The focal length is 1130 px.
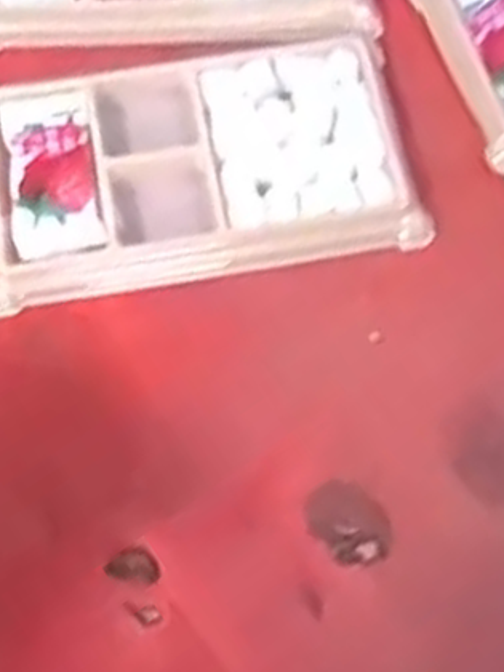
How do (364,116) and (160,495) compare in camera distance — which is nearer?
(160,495)

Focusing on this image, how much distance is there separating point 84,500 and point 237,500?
0.143 feet

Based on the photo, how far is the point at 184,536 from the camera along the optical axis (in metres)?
0.313

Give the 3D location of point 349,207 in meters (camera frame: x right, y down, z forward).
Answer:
(0.030, -0.039, 0.351)

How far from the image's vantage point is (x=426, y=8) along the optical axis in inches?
15.56

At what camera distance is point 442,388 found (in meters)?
0.333

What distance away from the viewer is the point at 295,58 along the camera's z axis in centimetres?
37.7

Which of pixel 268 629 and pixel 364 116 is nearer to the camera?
pixel 268 629

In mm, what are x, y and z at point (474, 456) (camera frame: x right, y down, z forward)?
(64, 35, 322)

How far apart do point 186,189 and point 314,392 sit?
8.4 cm

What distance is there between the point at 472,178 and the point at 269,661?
0.552ft

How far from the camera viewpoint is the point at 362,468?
1.054 feet

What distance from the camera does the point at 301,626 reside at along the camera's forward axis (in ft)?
0.989

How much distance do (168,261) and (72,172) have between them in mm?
43

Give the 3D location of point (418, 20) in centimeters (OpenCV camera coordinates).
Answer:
(5.7, -10.8, 39.8)

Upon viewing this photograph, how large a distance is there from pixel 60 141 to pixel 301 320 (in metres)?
0.097

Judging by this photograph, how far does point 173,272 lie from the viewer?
1.144ft

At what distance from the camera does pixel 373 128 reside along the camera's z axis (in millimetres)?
360

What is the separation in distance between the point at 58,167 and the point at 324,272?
0.294 feet

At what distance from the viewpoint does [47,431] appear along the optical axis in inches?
12.90
